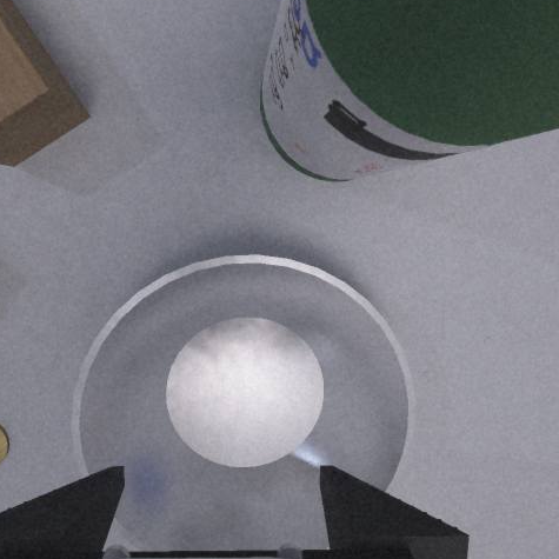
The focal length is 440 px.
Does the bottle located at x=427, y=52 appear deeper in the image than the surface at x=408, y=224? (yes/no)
no
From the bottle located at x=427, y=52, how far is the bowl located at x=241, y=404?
0.171 metres
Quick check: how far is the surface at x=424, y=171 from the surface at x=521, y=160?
0.046 metres
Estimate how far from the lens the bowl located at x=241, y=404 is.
0.202 metres
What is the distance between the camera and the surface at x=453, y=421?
0.220 metres
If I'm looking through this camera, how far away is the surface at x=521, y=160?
0.203 metres
